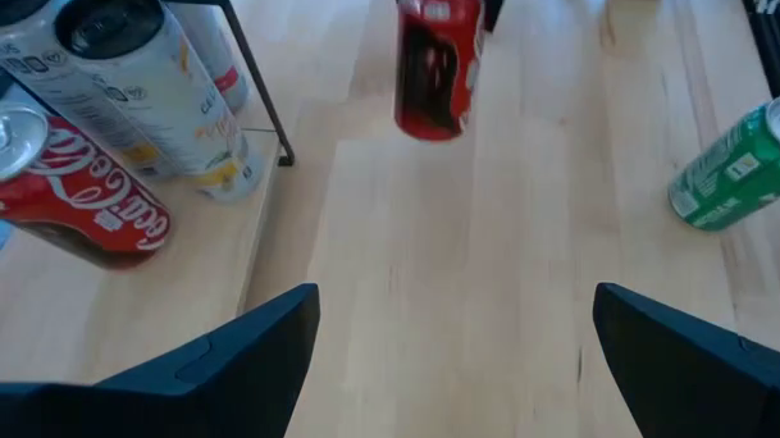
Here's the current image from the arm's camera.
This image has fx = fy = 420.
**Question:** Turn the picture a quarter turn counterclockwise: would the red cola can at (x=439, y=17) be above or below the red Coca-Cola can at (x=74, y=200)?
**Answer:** above

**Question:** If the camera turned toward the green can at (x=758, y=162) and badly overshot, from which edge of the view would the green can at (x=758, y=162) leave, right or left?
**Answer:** left

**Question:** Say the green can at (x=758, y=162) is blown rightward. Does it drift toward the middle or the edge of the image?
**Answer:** the edge

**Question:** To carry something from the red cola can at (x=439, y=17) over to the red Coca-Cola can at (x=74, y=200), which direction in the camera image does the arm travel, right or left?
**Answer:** left

